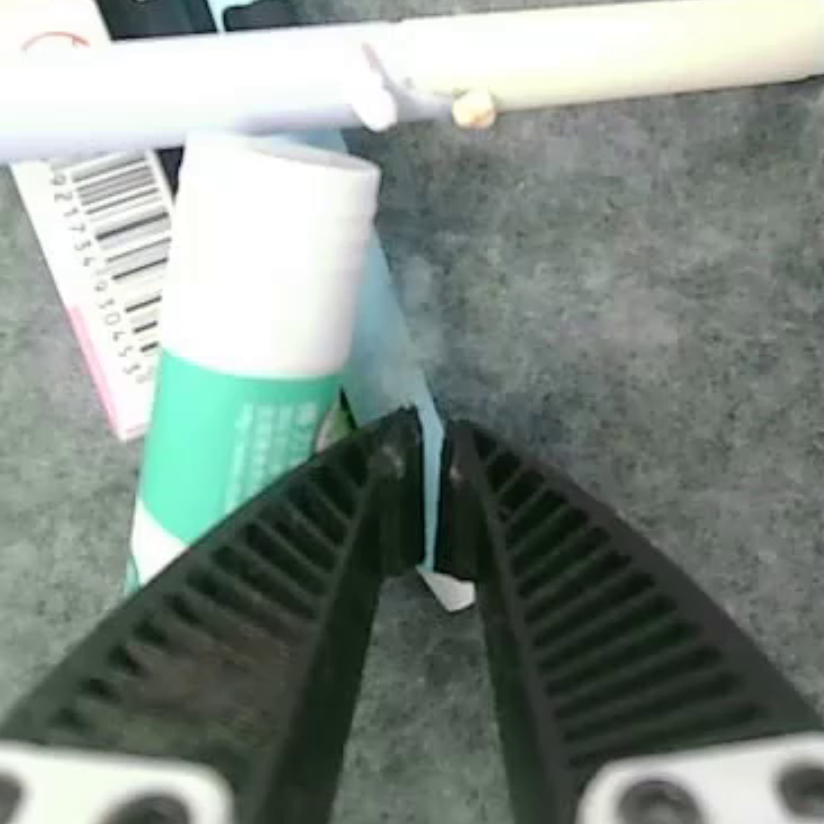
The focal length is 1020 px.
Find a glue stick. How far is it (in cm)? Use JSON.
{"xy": [274, 215], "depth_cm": 9.4}
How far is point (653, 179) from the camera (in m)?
0.144
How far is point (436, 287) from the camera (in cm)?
13.9
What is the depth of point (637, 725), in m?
0.084
